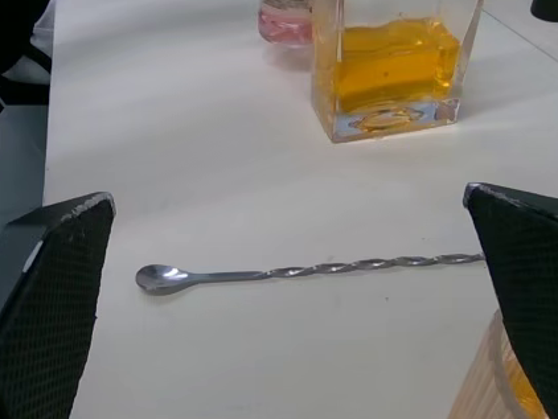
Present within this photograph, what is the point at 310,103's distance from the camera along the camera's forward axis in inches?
14.96

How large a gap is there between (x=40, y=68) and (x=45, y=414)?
111.9cm

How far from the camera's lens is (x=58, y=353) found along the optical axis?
7.4 centimetres

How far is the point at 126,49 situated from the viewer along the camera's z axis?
439 mm

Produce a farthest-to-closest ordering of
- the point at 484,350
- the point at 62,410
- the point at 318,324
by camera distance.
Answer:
the point at 318,324 > the point at 484,350 > the point at 62,410

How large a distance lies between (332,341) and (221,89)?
224mm

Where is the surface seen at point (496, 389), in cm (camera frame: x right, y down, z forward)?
(5.4, 4.4, 13.7)

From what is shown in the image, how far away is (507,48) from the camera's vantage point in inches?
16.82

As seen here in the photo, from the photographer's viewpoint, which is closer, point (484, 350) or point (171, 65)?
point (484, 350)

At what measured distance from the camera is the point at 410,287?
0.27 meters

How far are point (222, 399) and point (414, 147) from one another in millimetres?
204

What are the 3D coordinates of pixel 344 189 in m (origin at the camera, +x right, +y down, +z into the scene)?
(0.039, -0.013, 0.317)

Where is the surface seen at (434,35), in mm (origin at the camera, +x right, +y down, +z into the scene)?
(93, -105, 310)

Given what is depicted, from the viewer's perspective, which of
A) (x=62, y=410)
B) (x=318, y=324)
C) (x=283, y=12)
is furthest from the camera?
(x=283, y=12)

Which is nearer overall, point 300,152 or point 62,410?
point 62,410

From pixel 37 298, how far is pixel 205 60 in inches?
15.19

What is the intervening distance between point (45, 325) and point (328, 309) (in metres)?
0.20

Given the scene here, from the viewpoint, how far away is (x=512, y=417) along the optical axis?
0.429 ft

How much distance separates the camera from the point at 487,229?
0.10 m

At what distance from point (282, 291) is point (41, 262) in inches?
7.98

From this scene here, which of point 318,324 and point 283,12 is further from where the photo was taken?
point 283,12

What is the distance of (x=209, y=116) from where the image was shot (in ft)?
1.21

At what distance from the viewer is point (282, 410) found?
22.4 cm
